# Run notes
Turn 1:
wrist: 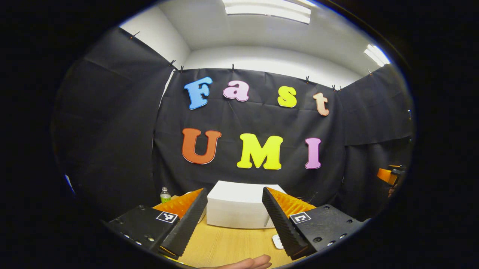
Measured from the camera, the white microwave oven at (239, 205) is 16.4 inches away.
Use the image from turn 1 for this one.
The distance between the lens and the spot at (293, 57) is 44.1 inches.
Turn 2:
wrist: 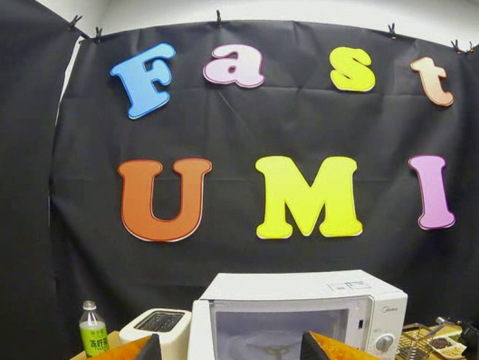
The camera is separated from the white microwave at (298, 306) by 17.7 inches.
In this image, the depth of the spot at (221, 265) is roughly 32.1 inches.
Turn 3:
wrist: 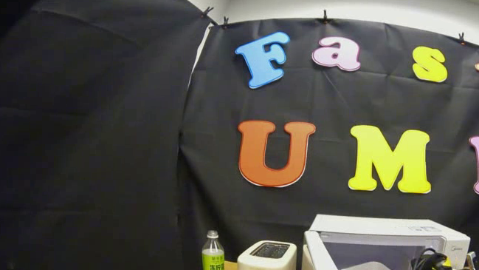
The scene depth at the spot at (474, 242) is 18.7 inches.
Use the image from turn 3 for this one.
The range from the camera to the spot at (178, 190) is 37.3 inches.
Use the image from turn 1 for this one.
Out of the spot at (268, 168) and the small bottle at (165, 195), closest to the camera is the small bottle at (165, 195).
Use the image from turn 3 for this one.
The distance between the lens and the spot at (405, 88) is 31.8 inches.
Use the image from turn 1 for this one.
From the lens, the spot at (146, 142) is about 28.0 inches away.
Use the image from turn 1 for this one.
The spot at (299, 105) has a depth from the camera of 36.3 inches.
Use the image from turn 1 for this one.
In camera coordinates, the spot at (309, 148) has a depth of 32.3 inches.
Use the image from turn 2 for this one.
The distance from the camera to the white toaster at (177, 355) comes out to 16.8 inches.
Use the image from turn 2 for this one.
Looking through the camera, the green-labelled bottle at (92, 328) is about 17.8 inches away.
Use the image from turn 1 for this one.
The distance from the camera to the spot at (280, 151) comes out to 33.2 inches.
